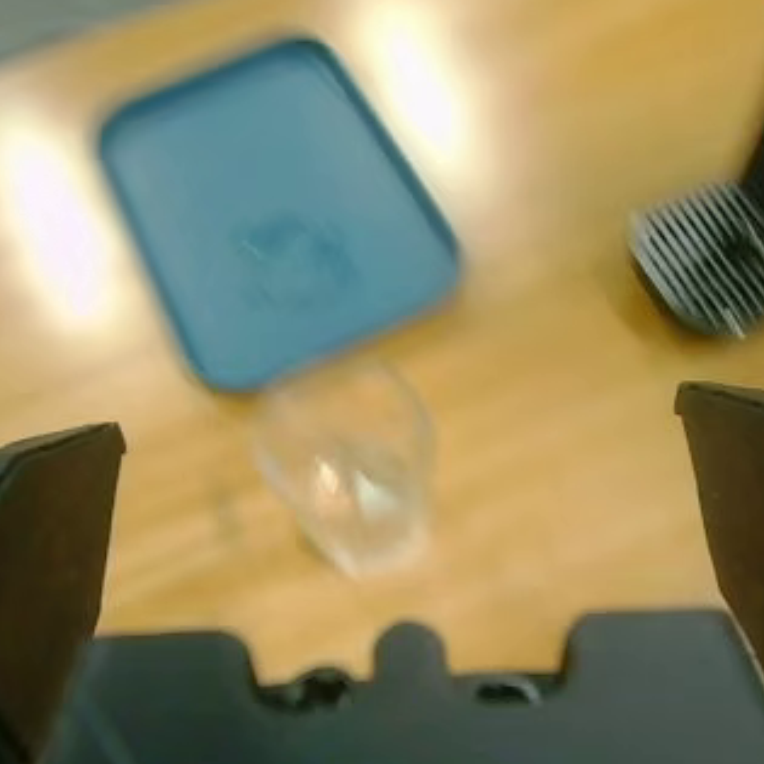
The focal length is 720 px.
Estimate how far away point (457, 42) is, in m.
0.483
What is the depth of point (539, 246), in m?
0.418
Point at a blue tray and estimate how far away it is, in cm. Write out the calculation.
Location: (289, 236)
Opposite edges: (147, 266), (399, 152)
Size in pixels = √((399 − 147)² + (266 − 152)²) = 277 px
Physical size ≈ 16.9 cm
Depth = focal length × physical size ÷ size in pixels = 720 × 16.9 ÷ 277 = 43.9 cm
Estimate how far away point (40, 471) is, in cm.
9.4
